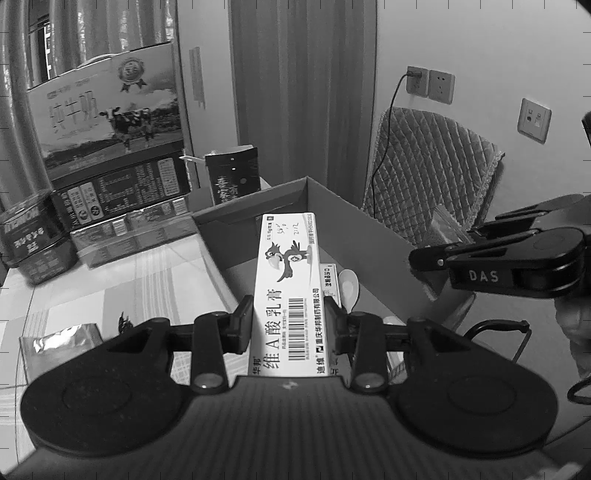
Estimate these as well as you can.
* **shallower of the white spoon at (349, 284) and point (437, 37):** the white spoon at (349, 284)
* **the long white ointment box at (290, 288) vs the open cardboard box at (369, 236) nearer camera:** the long white ointment box
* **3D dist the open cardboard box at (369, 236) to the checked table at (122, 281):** 44.5 centimetres
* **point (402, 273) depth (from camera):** 34.5 centimetres
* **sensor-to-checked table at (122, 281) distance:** 45.1 centimetres
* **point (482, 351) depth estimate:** 6.4 centimetres
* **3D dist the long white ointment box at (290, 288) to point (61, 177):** 47.8 centimetres
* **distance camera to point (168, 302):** 41.8 centimetres
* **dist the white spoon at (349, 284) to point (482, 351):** 36.2 centimetres
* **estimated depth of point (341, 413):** 5.2 centimetres
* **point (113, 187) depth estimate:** 42.2 centimetres
